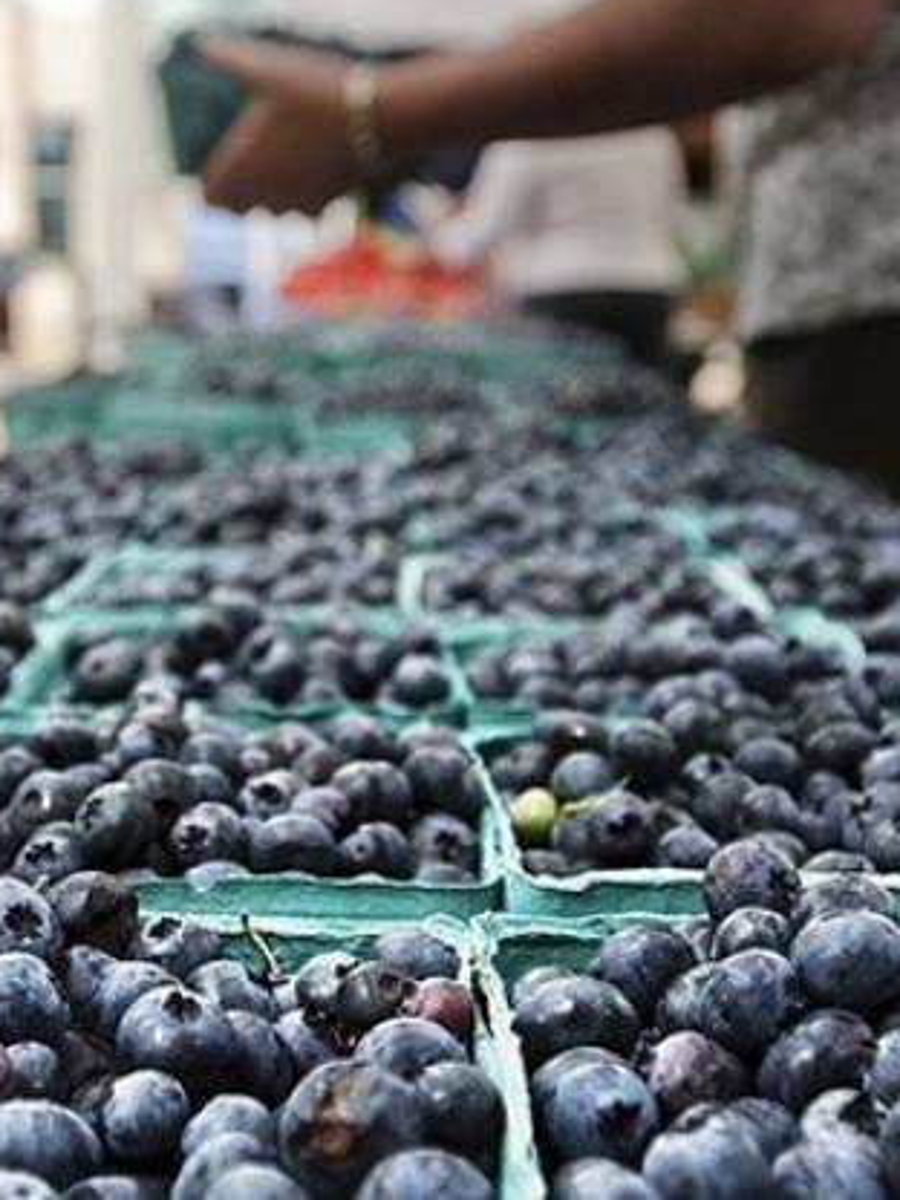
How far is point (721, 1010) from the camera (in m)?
0.237
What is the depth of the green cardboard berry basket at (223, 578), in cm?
56.4
